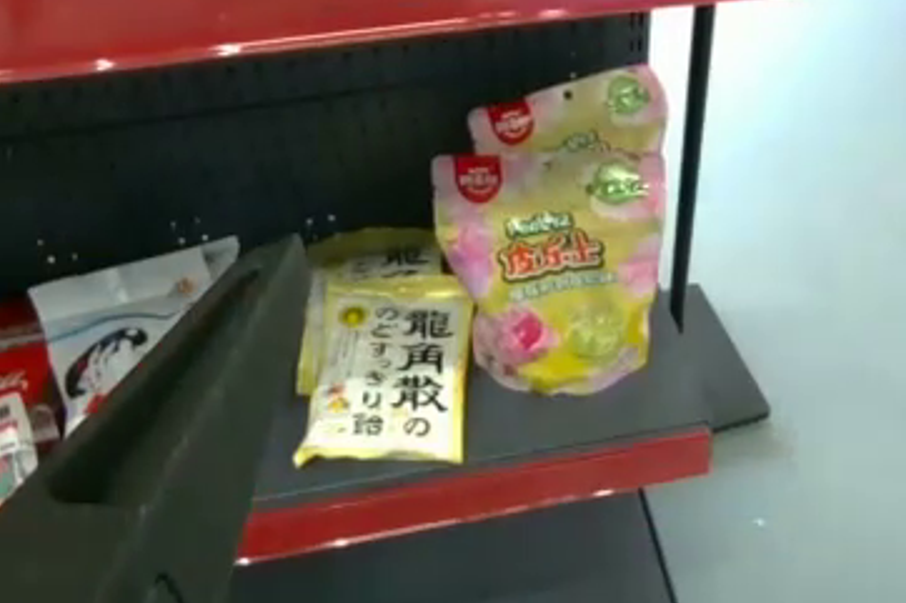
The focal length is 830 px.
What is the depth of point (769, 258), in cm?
156.1
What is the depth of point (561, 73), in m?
0.772
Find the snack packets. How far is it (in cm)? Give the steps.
Location: (396, 356)
Edge pixels: (322, 369), (467, 378)
Size in pixels = √((467 − 322)² + (378 − 369)²) = 145 px
Real size ≈ 12.2 cm
Distance from the camera = focal length × real size / size in pixels = 830 × 12.2 / 145 = 69.8 cm
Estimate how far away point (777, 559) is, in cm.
114.9
